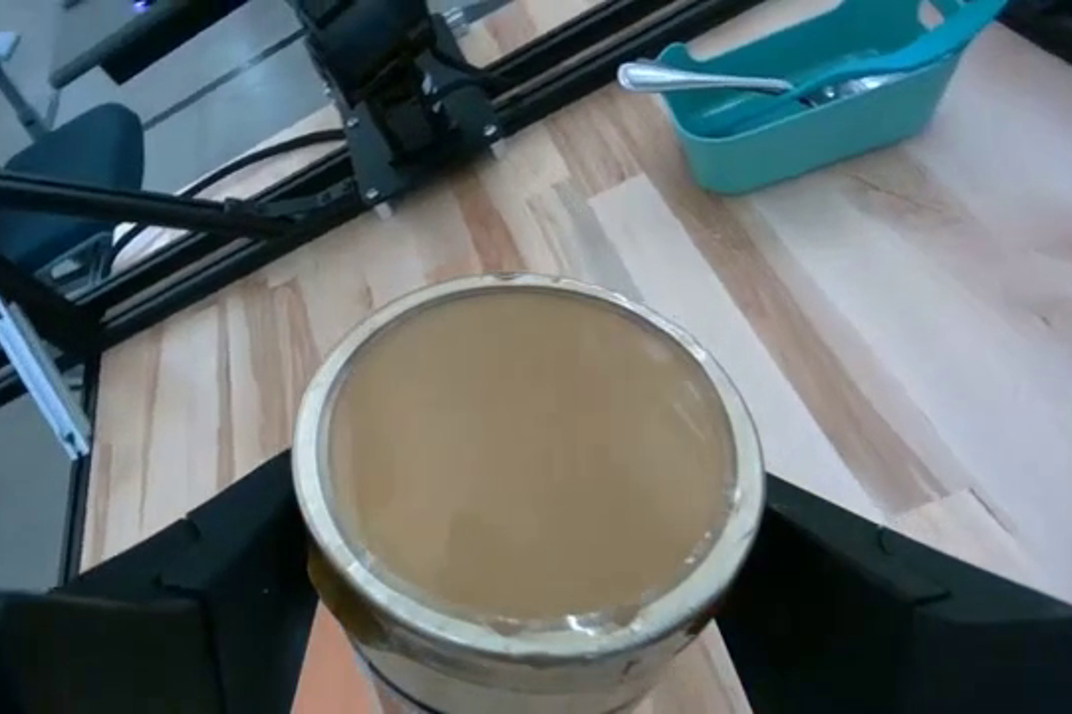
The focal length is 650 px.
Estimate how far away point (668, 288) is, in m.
0.40
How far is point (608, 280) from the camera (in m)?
0.42
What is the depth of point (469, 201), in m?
0.51
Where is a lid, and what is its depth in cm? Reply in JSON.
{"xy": [531, 457], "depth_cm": 8.4}
